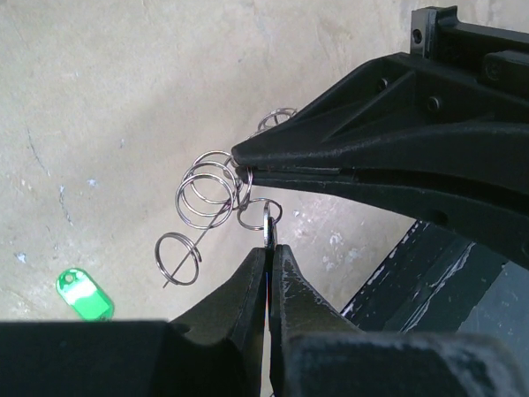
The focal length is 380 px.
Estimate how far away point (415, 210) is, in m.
0.139
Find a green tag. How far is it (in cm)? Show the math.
Position in the image: (79, 291)
Opposite edges: (73, 308), (96, 285)
Span in pixels = sqrt((96 - 73)**2 + (308 - 285)**2) = 33 px
Real span ~ 2.3 cm
Depth = focal length * real span / span in pixels = 380 * 2.3 / 33 = 26.5 cm
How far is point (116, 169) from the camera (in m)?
0.290
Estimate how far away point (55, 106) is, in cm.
27.7
